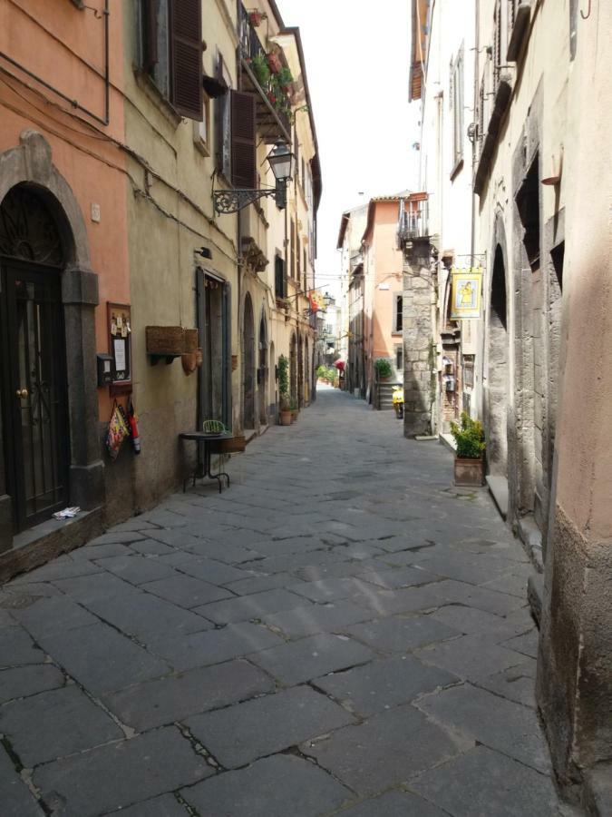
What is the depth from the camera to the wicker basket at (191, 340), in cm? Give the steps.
Opposite edges: (192, 328), (190, 354)
Physical size parallel to the image plane ≈ 25.5 cm
Size in the image = sqrt((192 - 190)^2 + (354 - 328)^2) = 26 px
Focal length ≈ 680 px
Distance = focal length * physical size / size in the image = 680 * 25.5 / 26 = 666.9 cm
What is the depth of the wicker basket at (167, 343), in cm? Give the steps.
Opposite edges: (145, 341), (184, 341)
Physical size parallel to the image plane ≈ 36.1 cm
Size in the image = 184 - 145 = 39 px
Distance = focal length * physical size / size in the image = 680 * 36.1 / 39 = 629.4 cm
